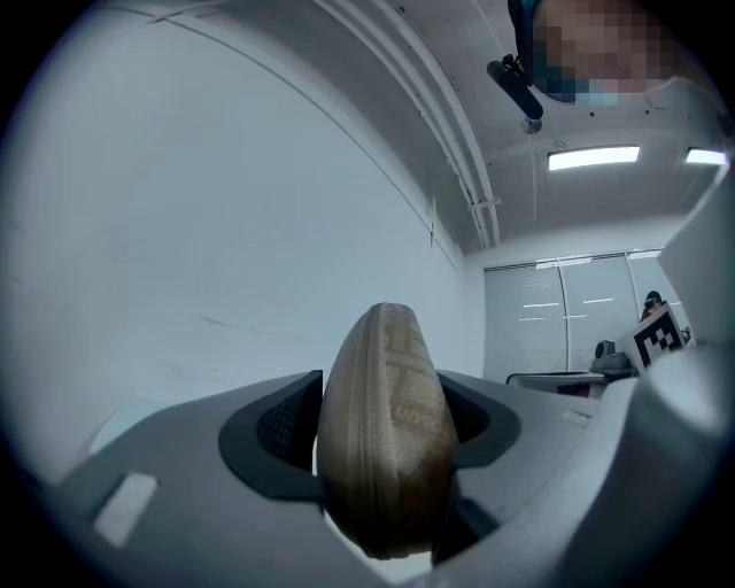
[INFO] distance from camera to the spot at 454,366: 1757mm.
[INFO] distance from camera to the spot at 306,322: 560mm.
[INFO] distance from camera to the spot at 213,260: 361mm.
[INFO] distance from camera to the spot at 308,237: 585mm.
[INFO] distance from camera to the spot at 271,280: 483mm.
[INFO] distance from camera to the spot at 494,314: 1987mm.
